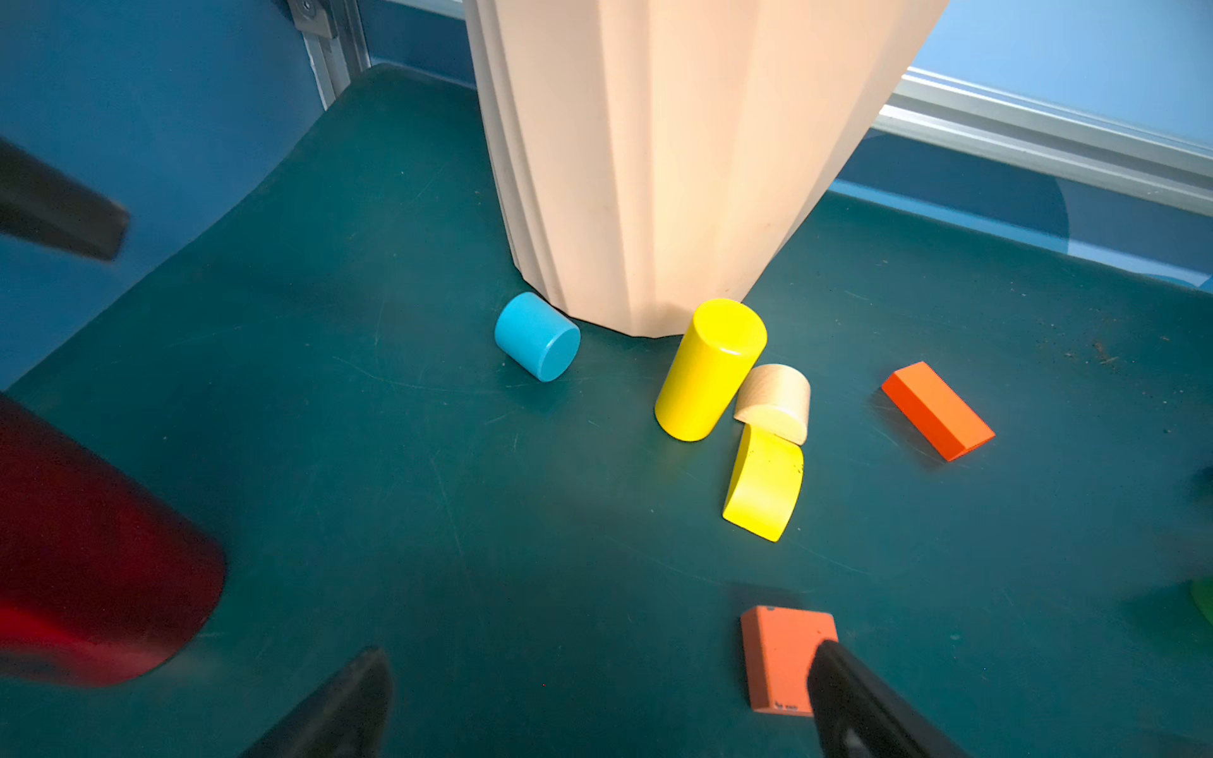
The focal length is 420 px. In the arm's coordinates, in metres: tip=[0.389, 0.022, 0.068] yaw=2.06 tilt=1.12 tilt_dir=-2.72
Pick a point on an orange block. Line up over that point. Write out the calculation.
Orange block: at (778, 650)
Spot straight below the gripper: (572, 684)
Error right in the picture ≈ 0.066 m
Error up in the picture ≈ 0.008 m
Picture right, in the arm's axes = (cos(yaw), sin(yaw)) = (cos(2.06), sin(2.06)) = (-0.470, 0.883)
Picture up, in the arm's axes = (-sin(yaw), cos(yaw)) = (-0.883, -0.470)
Move = error right × picture right + error up × picture up = 0.066 × (-0.470, 0.883) + 0.008 × (-0.883, -0.470) = (-0.038, 0.055) m
Goal = tip + move = (0.389, 0.022) + (-0.038, 0.055) = (0.351, 0.077) m
Distance to move = √((-0.038)² + 0.055²) = 0.067 m
Lined up before moving (within 0.02 m)? 0.067 ≥ 0.02, so no
